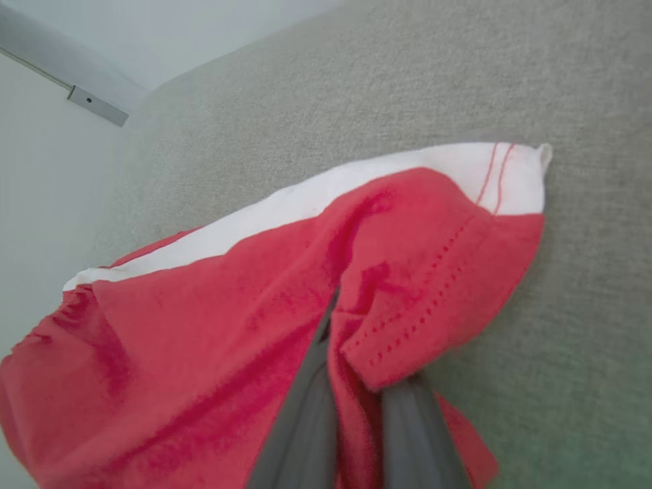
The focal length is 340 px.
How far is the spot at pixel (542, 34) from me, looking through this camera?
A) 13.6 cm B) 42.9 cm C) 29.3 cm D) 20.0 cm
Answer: A
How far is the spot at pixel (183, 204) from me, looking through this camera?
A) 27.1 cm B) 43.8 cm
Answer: A
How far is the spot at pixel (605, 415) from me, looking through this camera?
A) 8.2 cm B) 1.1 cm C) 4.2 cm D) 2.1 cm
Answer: A
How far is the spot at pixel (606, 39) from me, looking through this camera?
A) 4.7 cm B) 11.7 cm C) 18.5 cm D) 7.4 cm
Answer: B
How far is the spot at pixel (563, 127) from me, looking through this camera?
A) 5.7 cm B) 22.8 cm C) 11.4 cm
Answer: C
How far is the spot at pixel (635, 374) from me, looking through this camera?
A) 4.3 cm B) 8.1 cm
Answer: B
